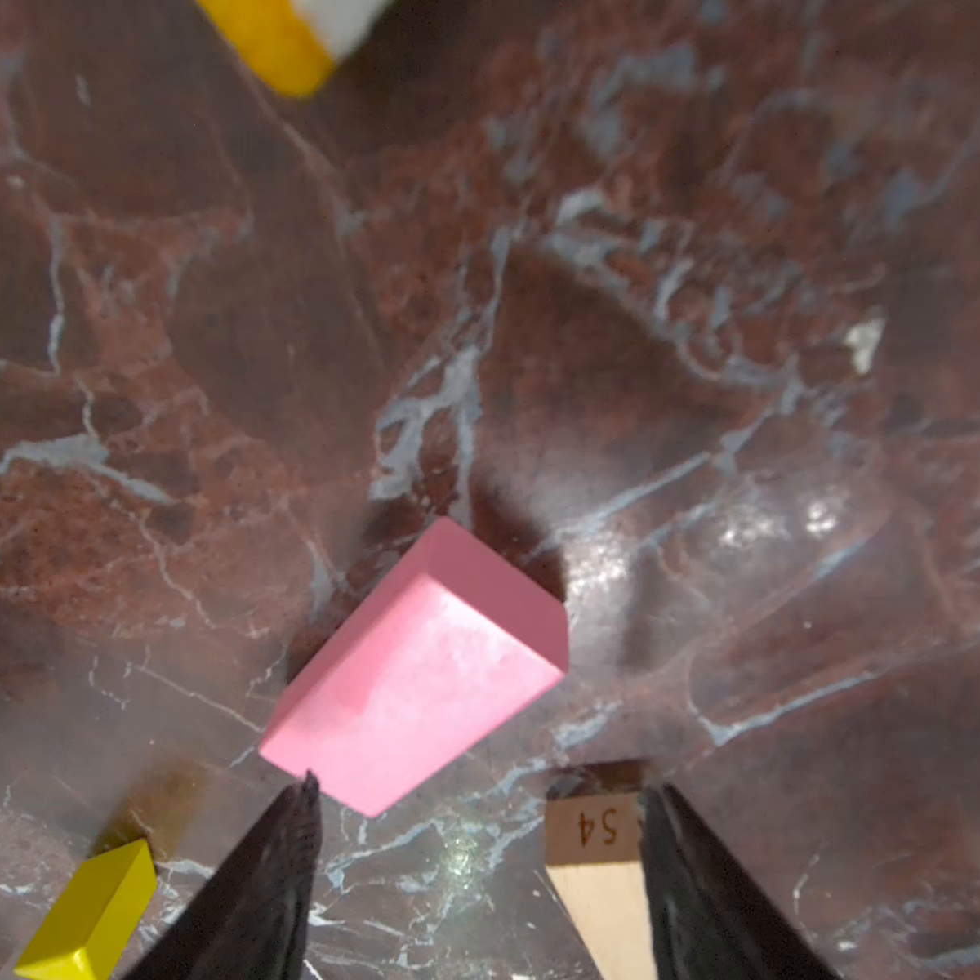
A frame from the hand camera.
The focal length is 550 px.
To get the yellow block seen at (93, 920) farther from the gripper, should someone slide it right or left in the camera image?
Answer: left
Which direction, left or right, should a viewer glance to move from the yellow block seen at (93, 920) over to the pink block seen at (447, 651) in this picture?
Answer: right
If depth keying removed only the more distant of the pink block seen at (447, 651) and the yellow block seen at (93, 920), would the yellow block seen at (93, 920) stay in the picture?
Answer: no
